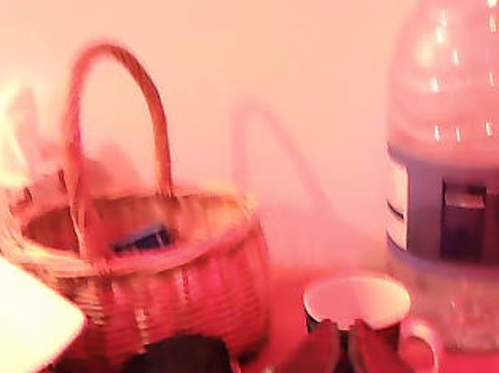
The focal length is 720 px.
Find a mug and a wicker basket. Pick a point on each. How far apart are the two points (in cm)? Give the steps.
Mug: at (343, 298), depth ≈ 57.8 cm
Wicker basket: at (204, 282), depth ≈ 55.2 cm
Offset in the image plane ≈ 10.8 cm
Depth offset = 57.8 - 55.2 = 2.6 cm
Total distance = √(offset in the image plane² + depth offset²) = √(10.8² + 2.6²) = 11.1 cm
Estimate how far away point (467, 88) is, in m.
0.551
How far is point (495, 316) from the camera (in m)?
0.605
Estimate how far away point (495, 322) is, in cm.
60.9
